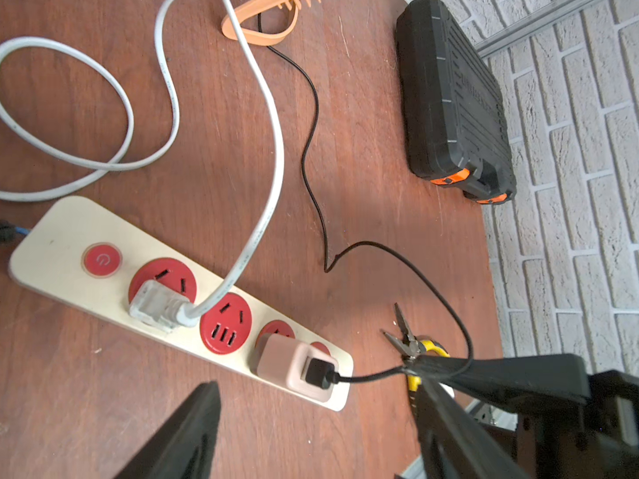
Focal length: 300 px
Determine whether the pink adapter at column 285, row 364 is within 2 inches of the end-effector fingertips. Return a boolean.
False
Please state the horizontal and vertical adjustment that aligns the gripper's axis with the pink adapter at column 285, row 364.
0.8 inches to the left; 2.6 inches down
